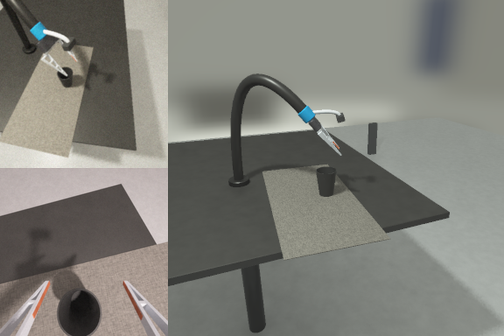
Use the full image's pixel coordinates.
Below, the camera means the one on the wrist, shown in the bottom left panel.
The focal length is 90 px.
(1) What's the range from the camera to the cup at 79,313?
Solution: 9.9 inches
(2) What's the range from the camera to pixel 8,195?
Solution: 57.4 inches
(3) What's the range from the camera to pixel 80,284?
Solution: 11.3 inches
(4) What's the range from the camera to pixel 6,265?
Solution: 11.9 inches
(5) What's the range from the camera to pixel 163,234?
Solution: 51.9 inches
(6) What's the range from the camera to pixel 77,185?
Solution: 60.5 inches
